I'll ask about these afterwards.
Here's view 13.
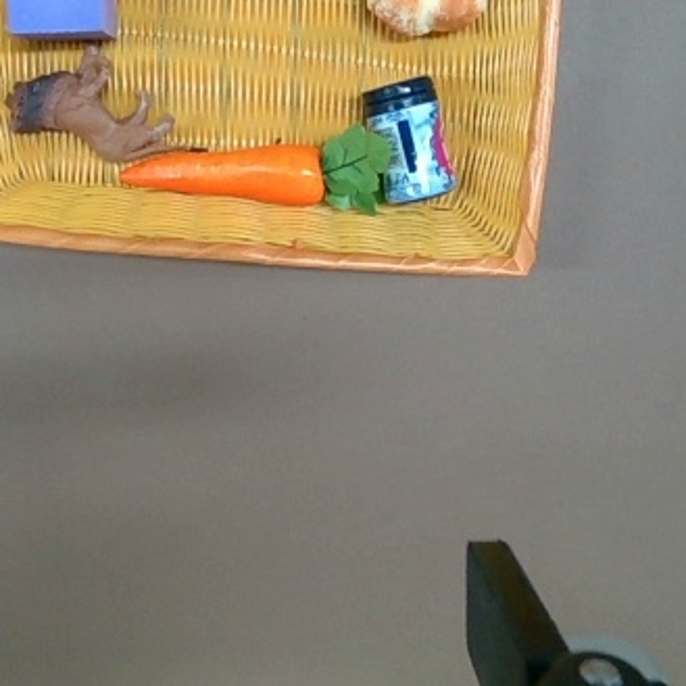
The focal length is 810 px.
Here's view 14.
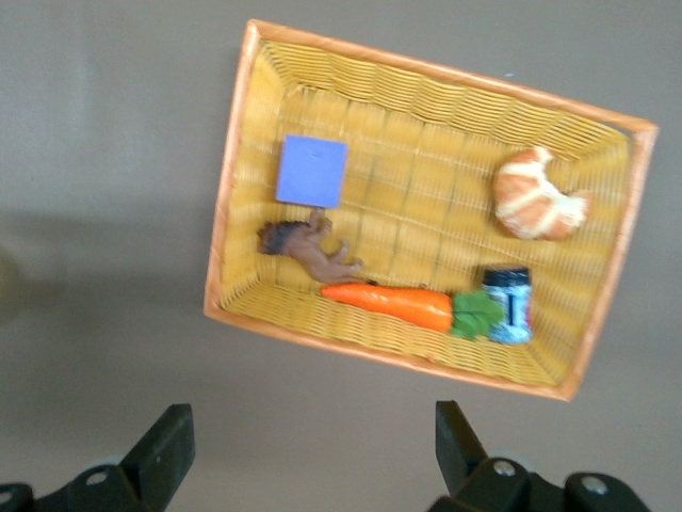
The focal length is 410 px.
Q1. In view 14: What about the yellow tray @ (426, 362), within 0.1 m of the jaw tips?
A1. no

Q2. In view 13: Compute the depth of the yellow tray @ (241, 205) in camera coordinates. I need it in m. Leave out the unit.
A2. 0.559

